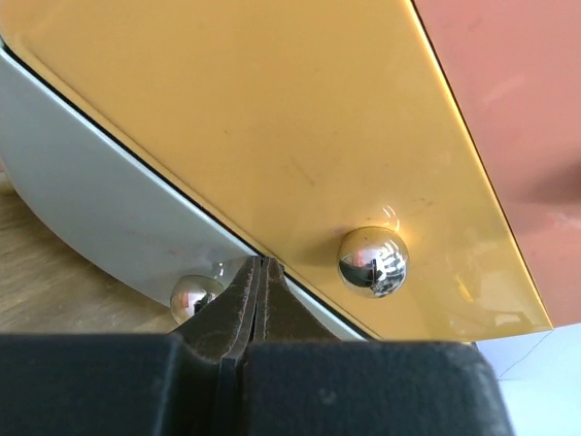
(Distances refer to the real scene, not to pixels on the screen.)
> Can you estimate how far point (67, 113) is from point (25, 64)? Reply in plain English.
Around 0.014m.
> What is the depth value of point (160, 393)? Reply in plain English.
The depth is 0.035m.
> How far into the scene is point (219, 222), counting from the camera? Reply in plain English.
0.135m or so.
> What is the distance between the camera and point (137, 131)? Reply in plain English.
It's about 0.107m away.
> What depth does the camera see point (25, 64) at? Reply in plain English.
Its depth is about 0.097m.
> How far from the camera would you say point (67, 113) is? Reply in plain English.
It's about 0.104m away.
